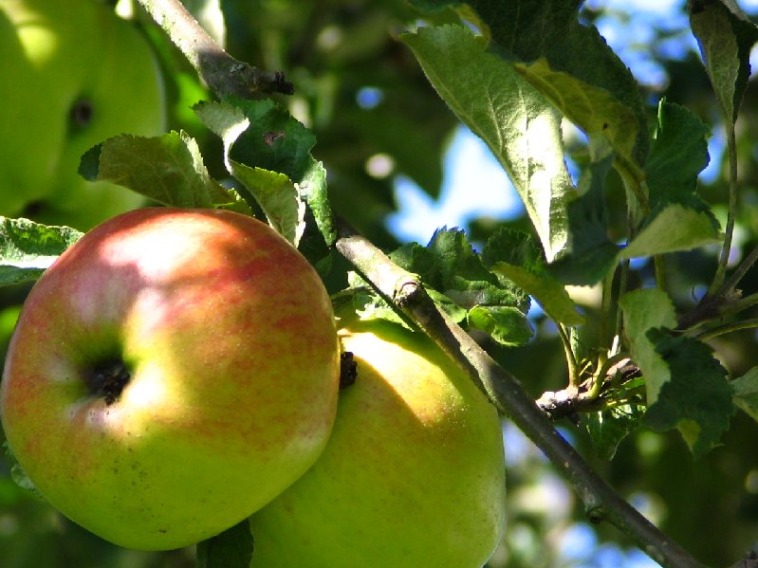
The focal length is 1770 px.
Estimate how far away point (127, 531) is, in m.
0.389
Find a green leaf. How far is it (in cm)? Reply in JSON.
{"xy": [502, 120], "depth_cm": 42.4}
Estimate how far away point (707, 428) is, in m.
0.378
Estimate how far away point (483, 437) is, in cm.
42.6
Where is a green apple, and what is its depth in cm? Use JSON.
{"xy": [171, 375], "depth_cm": 37.8}
